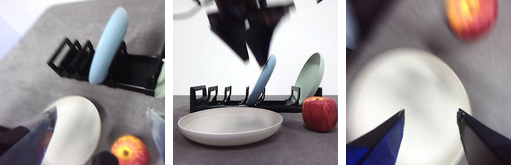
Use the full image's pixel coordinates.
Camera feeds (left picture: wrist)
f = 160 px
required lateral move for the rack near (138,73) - Right.
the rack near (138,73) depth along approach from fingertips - 29.8 cm.
